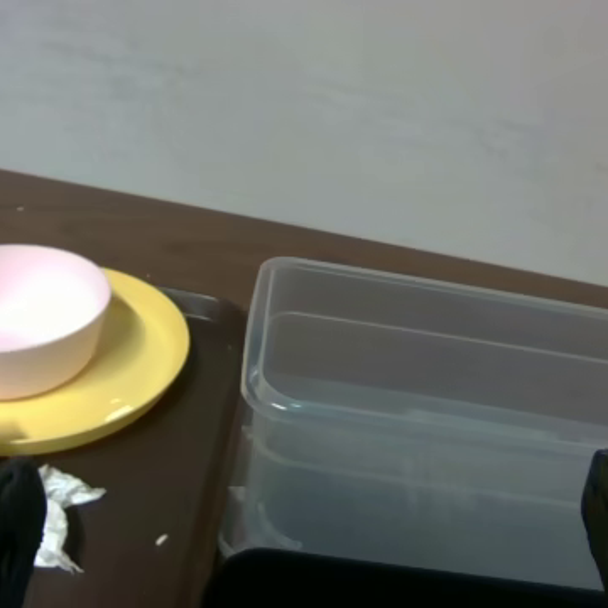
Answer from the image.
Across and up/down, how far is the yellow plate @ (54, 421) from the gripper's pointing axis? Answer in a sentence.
It's 14.0cm left and 11.7cm down.

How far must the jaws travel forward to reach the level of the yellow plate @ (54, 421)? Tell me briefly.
The yellow plate: 17.8cm.

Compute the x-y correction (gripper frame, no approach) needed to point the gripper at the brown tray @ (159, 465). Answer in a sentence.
Move 7.9cm left and 13.3cm down.

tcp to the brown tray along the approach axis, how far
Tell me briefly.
Roughly 16.1cm.

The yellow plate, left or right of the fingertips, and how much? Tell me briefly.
Probably 14.0cm left.

